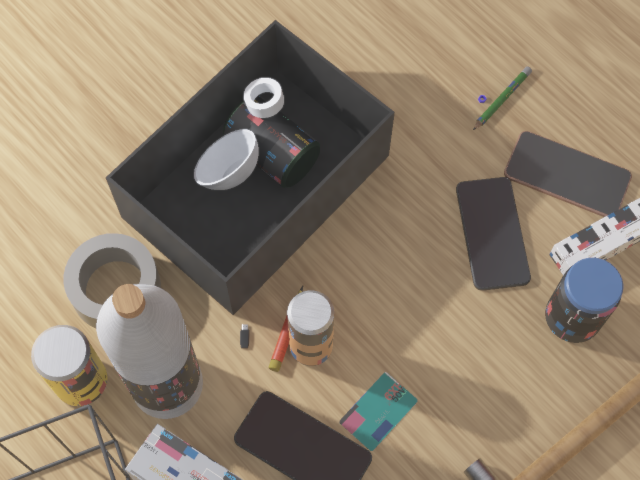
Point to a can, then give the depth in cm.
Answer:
[69,365], 125.2 cm

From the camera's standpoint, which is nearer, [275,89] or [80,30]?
[275,89]

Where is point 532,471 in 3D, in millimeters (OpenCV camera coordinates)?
(248, 270, 1307)

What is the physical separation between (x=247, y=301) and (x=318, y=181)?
7.41 inches

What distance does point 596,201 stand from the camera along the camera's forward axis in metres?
1.457

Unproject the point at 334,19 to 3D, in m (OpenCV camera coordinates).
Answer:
(0.020, -0.309, 1.571)

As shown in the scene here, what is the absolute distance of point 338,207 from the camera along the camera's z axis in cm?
146.1

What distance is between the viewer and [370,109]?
1414 millimetres

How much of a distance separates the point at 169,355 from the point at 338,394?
11.24 inches

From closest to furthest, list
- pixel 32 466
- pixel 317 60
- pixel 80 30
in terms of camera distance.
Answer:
pixel 32 466, pixel 317 60, pixel 80 30

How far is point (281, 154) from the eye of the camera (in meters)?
1.409

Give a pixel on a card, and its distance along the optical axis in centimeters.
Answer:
(378,411), 135.7 centimeters

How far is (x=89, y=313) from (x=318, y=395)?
0.294 m

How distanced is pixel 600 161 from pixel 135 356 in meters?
0.692

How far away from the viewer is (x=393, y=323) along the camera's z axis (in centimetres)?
140.1

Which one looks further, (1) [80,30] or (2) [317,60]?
(1) [80,30]

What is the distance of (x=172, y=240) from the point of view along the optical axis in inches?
52.50

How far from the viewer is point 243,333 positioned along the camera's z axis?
1.390 m

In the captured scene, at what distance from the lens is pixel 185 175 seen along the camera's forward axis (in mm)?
1475
